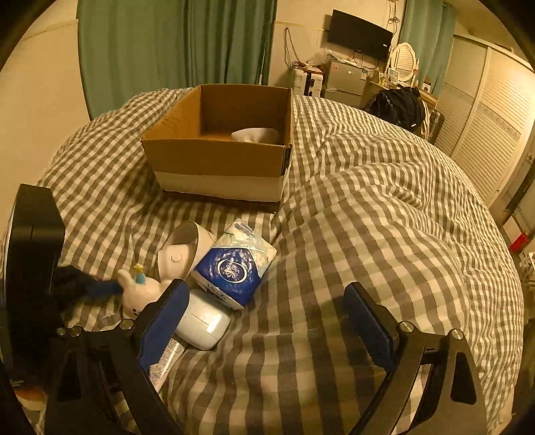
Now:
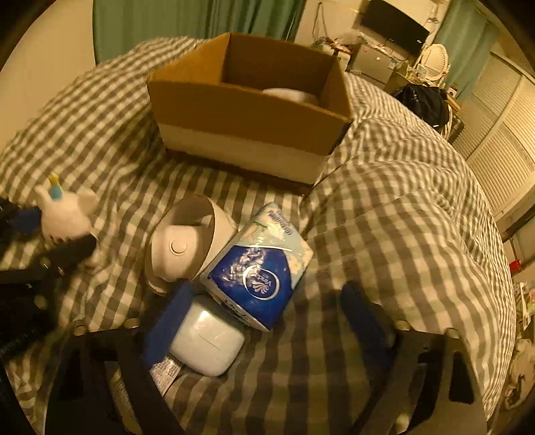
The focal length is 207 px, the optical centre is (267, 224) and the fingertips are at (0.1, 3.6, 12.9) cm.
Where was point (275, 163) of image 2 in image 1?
[245, 190]
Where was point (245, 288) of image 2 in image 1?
[220, 275]
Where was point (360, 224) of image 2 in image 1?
[310, 223]
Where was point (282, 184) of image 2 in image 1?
[254, 206]
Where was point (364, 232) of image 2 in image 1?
[313, 228]
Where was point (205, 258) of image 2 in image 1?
[193, 261]
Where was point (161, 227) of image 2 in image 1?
[164, 248]
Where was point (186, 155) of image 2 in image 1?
[179, 194]
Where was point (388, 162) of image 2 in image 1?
[346, 170]
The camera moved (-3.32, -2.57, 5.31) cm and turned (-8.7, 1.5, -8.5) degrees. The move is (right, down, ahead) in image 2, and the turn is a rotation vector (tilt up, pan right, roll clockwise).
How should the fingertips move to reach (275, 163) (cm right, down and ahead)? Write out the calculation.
Match in image 1: (245, 190)
Lens distortion: small
Without the rotation = (245, 190) rotated by (8.7, -1.5, 8.5) degrees = (246, 153)
Shift in x = 246 - 275 = -29 px
Pixels from centre = 246 - 267 = -21 px
Depth = (focal length · move right - pixels from centre · move ahead) / shift = (207 · (-3.32) - (-21) · 5.31) / (-29) = (-687.24 - (-111.51)) / (-29) = -575.73 / (-29) = 19.9 cm
Right of the camera ≈ 0.8 cm
Down from the camera ≈ -6.0 cm
From the fingertips = (right, down, depth) - fingertips = (0.8, -6.0, 19.9) - (0.1, 3.6, 12.9) = (0.7, -9.6, 7.0) cm
Would the fingertips close on that exact spot? no
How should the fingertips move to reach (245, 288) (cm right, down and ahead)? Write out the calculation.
Match in image 1: (220, 275)
Lens distortion: small
Without the rotation = (220, 275) rotated by (8.7, -1.5, 8.5) degrees = (211, 235)
Shift in y = 235 - 288 = -53 px
Pixels from centre = 235 - 224 = 11 px
Depth = (focal length · move down - pixels from centre · move ahead) / shift = (207 · (-2.57) - 11 · 5.31) / (-53) = (-531.99 - 58.41) / (-53) = -590.4 / (-53) = 11.1 cm
Right of the camera ≈ -1.2 cm
Down from the camera ≈ 3.6 cm
From the fingertips = (right, down, depth) - fingertips = (-1.2, 3.6, 11.1) - (0.1, 3.6, 12.9) = (-1.3, 0.0, -1.8) cm
Would the fingertips close on that exact spot? yes
